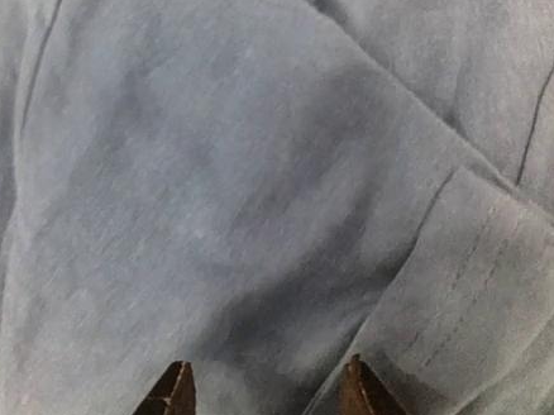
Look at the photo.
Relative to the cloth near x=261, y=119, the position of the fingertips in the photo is lower.
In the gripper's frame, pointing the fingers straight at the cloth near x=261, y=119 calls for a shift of 2 mm left and 52 mm up.
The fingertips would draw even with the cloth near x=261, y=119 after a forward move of 41 mm.
